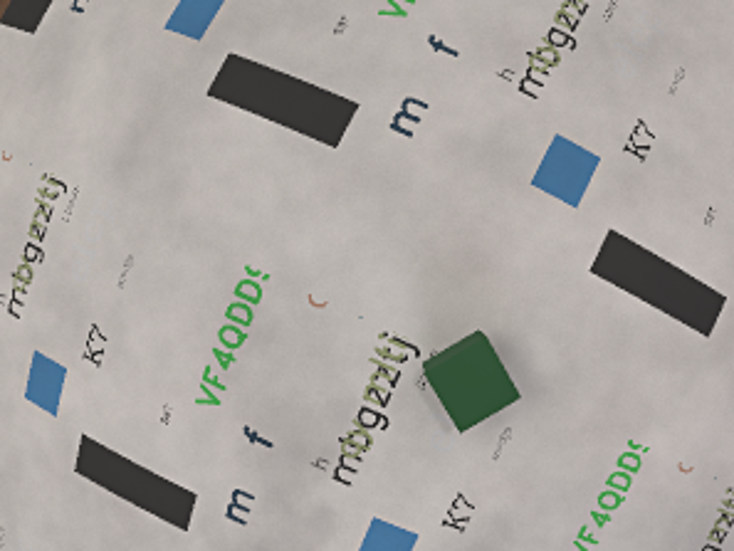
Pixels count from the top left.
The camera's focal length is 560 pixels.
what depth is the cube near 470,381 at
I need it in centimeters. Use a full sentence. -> In camera coordinates, the cube near 470,381 has a depth of 22.6 cm.
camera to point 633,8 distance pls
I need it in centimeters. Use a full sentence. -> The camera sees point 633,8 at a depth of 24.8 cm.
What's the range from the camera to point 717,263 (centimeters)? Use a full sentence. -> In this image, the depth of point 717,263 is roughly 24.4 cm.
